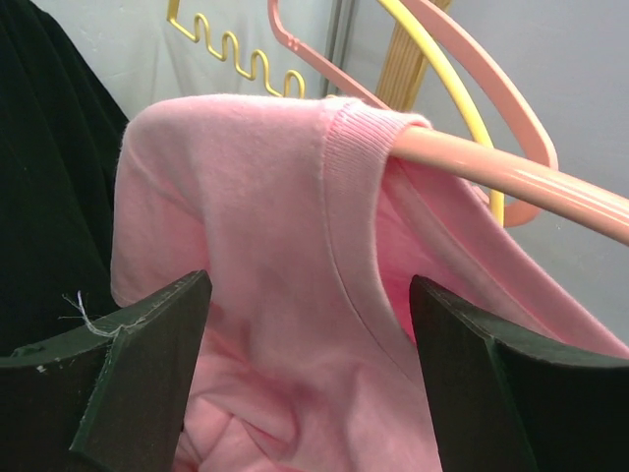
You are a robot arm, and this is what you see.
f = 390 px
How much distance separates the camera from pixel 406,190?
[A] 0.110 metres [B] 0.074 metres
[A] 0.110 metres
What's the distance between pixel 490,21 and pixel 43,80?
[A] 1.245 metres [B] 1.966 metres [C] 0.500 metres [D] 0.789 metres
[C] 0.500 metres
Give the depth of pixel 43,80 relative to the camera.
[A] 0.557 metres [B] 1.071 metres [C] 0.289 metres
[C] 0.289 metres
depth of pixel 570,62
[A] 0.447 metres [B] 0.928 metres
[A] 0.447 metres
So which is further, pixel 85,238 or pixel 214,155?
[A] pixel 214,155 [B] pixel 85,238
[B] pixel 85,238
Tell me the distance from the viewpoint to pixel 490,21.
[A] 0.488 metres [B] 0.820 metres
[A] 0.488 metres
Compute the depth of pixel 436,380 in camera coordinates.
[A] 0.116 metres [B] 0.059 metres
[A] 0.116 metres
What is the true 3D distance from pixel 406,190 to pixel 85,238?
[A] 0.195 metres [B] 0.310 metres
[B] 0.310 metres
